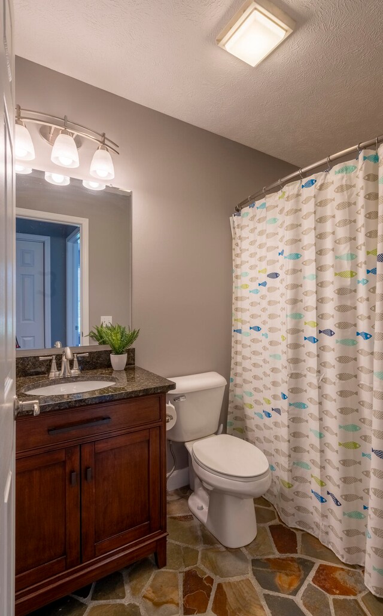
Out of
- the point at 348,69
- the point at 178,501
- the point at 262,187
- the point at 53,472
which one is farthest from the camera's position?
the point at 262,187

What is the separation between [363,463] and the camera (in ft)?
4.85

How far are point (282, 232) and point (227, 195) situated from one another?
68cm

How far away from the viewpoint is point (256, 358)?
2.09 m

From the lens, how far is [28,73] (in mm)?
1582

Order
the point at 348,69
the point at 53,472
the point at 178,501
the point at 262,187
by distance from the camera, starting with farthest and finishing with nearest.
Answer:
the point at 262,187 → the point at 178,501 → the point at 348,69 → the point at 53,472

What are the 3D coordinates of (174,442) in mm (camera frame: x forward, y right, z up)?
(2090, -117, -927)

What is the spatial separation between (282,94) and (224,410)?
2.15 m

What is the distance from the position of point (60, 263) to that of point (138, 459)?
109 centimetres

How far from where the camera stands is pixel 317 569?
147cm

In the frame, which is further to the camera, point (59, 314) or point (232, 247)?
point (232, 247)

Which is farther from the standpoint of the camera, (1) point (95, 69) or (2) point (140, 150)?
(2) point (140, 150)

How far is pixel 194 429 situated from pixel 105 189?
158 cm

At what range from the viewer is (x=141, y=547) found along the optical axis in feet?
4.68

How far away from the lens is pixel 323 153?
252 cm

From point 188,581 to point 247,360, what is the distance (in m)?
1.24

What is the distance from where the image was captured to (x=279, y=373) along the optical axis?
1908mm

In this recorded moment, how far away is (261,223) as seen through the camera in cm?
206

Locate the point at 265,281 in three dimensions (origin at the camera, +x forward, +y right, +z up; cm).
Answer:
(203, 49, 18)

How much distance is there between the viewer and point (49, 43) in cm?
147

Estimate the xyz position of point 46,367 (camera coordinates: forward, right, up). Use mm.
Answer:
(1629, -775, -321)

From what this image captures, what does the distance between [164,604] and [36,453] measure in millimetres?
870

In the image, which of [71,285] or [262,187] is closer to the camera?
[71,285]
